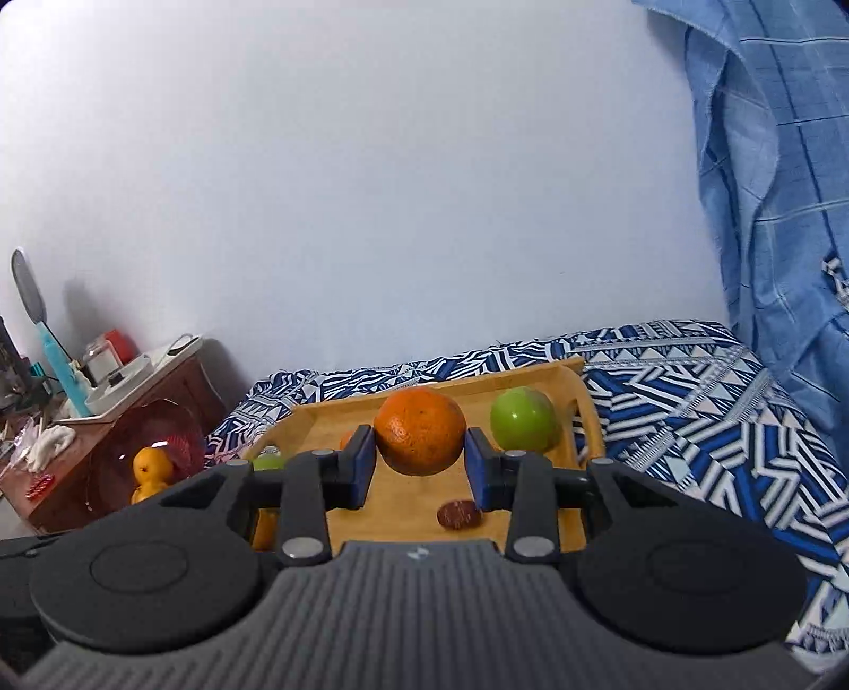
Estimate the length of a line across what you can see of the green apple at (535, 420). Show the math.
Physical size ≈ 6.2 cm
Edge pixels: (489, 416), (562, 423)
Size in pixels = √((562 - 489)² + (423 - 416)²) = 73 px
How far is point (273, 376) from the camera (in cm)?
75.0
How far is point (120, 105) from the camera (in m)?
0.555
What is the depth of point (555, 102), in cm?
43.5
